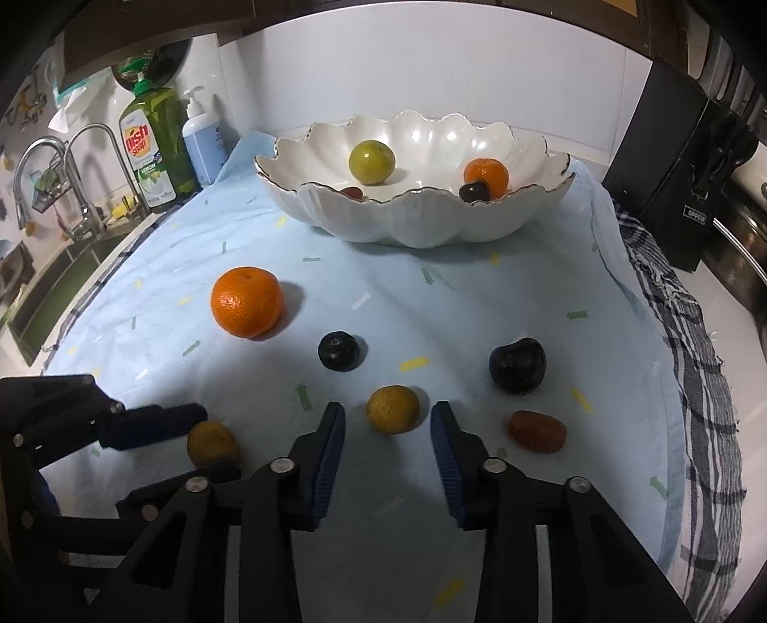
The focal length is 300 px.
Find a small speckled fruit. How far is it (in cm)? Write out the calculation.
Pixel: (392, 407)
Edge pixels: (366, 413), (419, 406)
Size in pixels = sqrt((419 - 366)^2 + (413 - 406)^2) = 53 px
Actual size ≈ 2.3 cm
Distance from the camera = focal length * actual size / size in pixels = 300 * 2.3 / 53 = 13.0 cm
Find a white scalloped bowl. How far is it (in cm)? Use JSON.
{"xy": [416, 208], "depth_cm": 14.5}
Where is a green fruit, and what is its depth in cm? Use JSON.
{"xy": [371, 161], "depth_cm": 25.5}
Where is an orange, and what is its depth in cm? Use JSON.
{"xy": [246, 297], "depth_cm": 15.1}
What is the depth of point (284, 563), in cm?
4.5
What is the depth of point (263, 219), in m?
0.27
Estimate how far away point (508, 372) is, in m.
0.13
